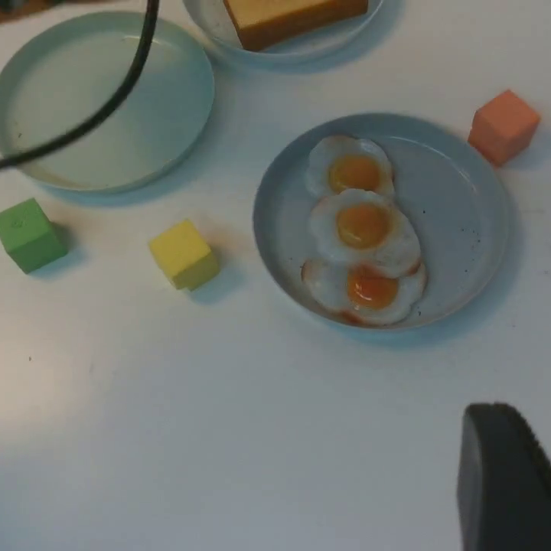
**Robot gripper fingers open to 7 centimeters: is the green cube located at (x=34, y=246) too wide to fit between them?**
no

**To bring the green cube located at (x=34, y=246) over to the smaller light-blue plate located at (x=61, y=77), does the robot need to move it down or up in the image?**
up

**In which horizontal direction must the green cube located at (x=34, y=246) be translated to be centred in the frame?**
right

